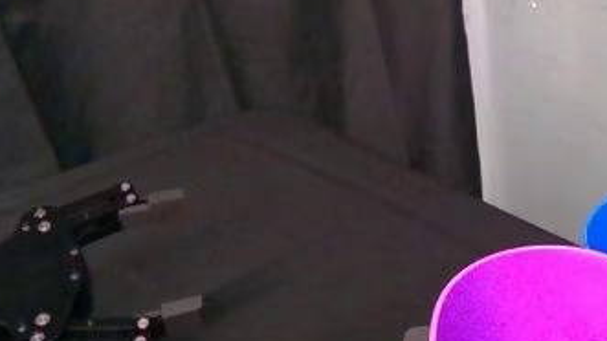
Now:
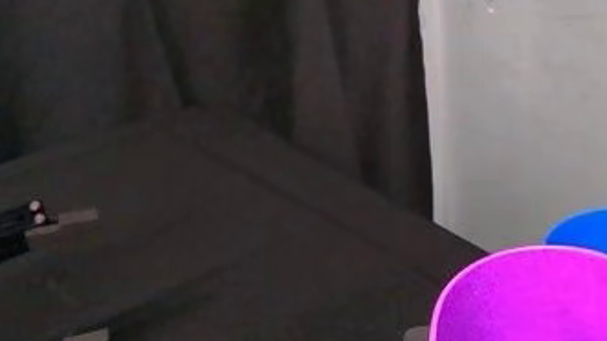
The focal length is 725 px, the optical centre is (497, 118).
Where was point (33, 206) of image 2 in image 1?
[124, 187]
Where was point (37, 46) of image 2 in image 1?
[105, 56]
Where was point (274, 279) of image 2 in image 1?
[341, 263]
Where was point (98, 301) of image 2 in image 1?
[177, 288]
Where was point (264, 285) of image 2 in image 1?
[333, 268]
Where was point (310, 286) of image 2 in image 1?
[377, 268]
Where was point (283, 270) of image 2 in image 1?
[349, 254]
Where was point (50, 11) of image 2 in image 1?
[116, 22]
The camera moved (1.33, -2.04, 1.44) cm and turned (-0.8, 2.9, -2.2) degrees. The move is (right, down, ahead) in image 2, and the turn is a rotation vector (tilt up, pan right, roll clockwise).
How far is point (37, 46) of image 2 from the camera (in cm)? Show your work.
Same point in image 1: (105, 56)
Lens distortion: small
Without the rotation = (105, 56) rotated by (0.8, -2.9, 2.2) degrees = (59, 28)
Disparity in x = 59 − 37 = 22 px
Pixels from centre = 59 − 497 = -438 px
Depth = (focal length × move right − pixels from centre × move ahead) / disparity = (725 × 1.33 − (-438) × 1.44) / 22 = (964.25 − (-630.72)) / 22 = 1594.97 / 22 = 72.5 cm
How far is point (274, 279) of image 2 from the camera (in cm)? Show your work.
Same point in image 1: (341, 263)
Lens distortion: small
Without the rotation = (341, 263) rotated by (0.8, -2.9, 2.2) degrees = (297, 247)
Disparity in y = 247 − 279 = -32 px
Pixels from centre = 247 − 118 = 129 px
Depth = (focal length × move down − pixels from centre × move ahead) / disparity = (725 × (-2.04) − 129 × 1.44) / (-32) = (-1479 − 185.76) / (-32) = -1664.76 / (-32) = 52.0 cm
